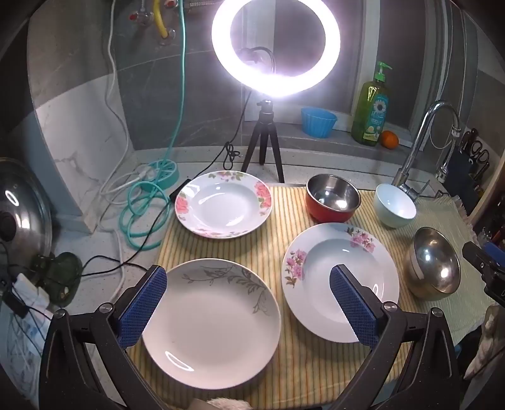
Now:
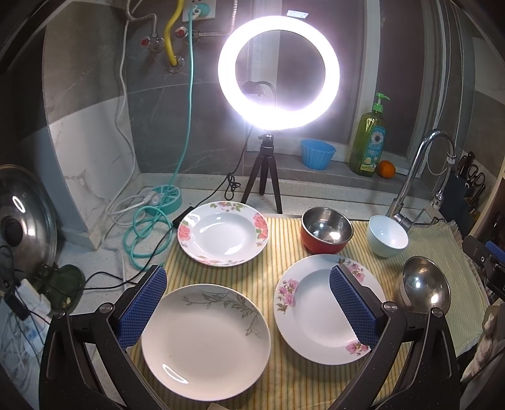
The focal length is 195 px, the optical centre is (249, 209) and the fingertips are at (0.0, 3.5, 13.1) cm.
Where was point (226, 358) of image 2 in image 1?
[233, 341]
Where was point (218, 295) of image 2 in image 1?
[221, 270]
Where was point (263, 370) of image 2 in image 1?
[274, 353]
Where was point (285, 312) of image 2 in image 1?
[295, 285]
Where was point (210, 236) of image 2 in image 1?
[210, 208]
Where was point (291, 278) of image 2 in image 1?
[299, 248]
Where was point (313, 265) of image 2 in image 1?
[321, 234]
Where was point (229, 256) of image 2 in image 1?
[231, 227]
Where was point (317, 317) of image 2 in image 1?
[328, 291]
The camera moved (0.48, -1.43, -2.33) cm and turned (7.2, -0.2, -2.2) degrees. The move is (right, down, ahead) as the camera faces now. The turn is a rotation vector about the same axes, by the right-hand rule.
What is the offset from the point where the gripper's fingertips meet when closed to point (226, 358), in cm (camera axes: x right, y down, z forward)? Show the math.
Match in image 1: (233, 341)
Lens distortion: too large to triangulate
Depth ≈ 20.7 cm
Right of the camera ≈ -3.1 cm
Down from the camera ≈ 20.3 cm
From the fingertips = (right, down, depth) − fingertips = (-3.1, 20.3, 20.7) − (0.0, 3.5, 13.1) = (-3.1, 16.8, 7.6) cm
Between the fingers? no
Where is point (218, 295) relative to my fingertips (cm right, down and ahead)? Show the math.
Match in image 1: (221, 270)
Lens distortion: small
Corrected for the turn = (221, 270) rotated by (-7.2, 0.2, 2.2) degrees = (217, 297)
Disparity in y = 297 − 295 = 2 px, too small to triangulate
Depth ≈ 27.0 cm
Right of the camera ≈ -4.7 cm
Down from the camera ≈ 12.9 cm
From the fingertips = (right, down, depth) − fingertips = (-4.7, 12.9, 27.0) − (0.0, 3.5, 13.1) = (-4.7, 9.4, 13.9) cm
Between the fingers? no
